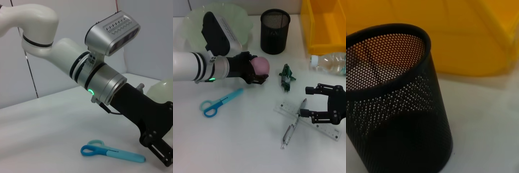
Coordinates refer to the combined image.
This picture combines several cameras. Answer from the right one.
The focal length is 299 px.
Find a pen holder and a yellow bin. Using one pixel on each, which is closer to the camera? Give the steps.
Pen holder: at (388, 125), depth ≈ 20.0 cm
Yellow bin: at (432, 17), depth ≈ 29.0 cm
Compare the depths: 20.0 < 29.0
Closer: pen holder
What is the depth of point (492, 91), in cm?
30.7
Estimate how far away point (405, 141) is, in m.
0.214
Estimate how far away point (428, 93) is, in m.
0.207
